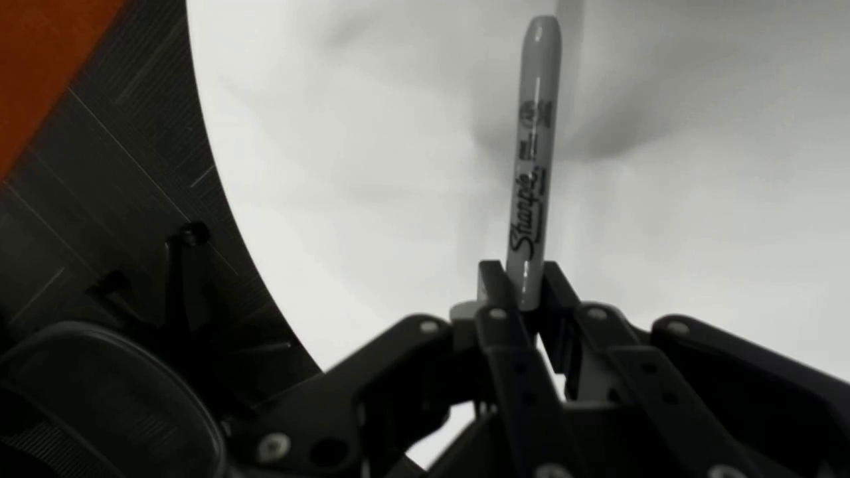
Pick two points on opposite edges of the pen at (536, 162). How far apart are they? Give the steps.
Real size ~ 1.1 cm
Endpoints: (515, 161), (551, 164)
Apparent size = sqrt((551 - 515)**2 + (164 - 161)**2) = 36 px
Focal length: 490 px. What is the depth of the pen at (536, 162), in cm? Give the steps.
Depth = focal length * real size / apparent size = 490 * 1.1 / 36 = 15.0 cm
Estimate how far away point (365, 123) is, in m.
0.23
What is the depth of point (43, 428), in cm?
106.6
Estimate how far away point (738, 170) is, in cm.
19.4
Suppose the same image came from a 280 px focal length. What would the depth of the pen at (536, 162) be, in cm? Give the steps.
Depth = focal length * real size / apparent size = 280 * 1.1 / 36 = 8.6 cm
